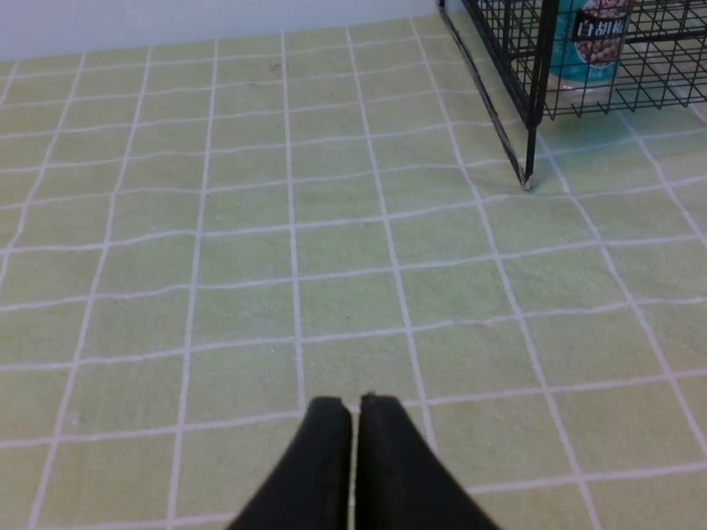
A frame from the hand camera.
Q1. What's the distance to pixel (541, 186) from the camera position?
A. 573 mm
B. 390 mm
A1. B. 390 mm

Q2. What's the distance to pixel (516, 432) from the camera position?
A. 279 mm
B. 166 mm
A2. A. 279 mm

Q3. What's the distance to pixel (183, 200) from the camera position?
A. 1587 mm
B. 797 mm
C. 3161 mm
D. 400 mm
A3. D. 400 mm

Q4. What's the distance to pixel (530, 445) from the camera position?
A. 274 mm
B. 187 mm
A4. A. 274 mm

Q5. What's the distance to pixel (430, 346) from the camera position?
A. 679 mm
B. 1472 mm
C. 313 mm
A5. C. 313 mm

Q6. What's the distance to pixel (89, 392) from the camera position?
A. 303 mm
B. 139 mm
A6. A. 303 mm

